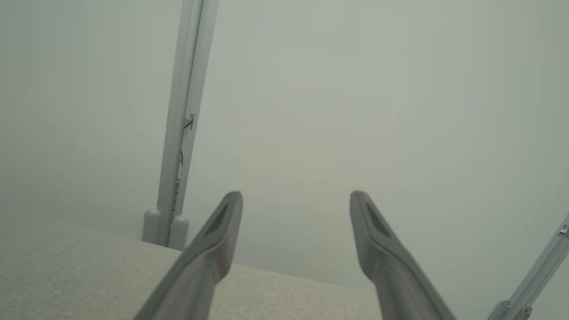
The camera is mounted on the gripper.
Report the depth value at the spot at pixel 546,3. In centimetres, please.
51.8
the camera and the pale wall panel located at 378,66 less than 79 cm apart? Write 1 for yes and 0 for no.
1
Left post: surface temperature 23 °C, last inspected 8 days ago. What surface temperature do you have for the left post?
The left post's surface temperature is given as 23 °C.
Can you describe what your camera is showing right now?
Two grey gripper fingers reach up from the bottom edge in front of a plain pale wall or partition with grey metal-looking posts at the left and right, above a beige textured surface.
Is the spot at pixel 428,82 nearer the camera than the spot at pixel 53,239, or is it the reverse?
spot at pixel 53,239
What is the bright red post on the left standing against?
The post is grey, not red; it's against a pale backdrop.
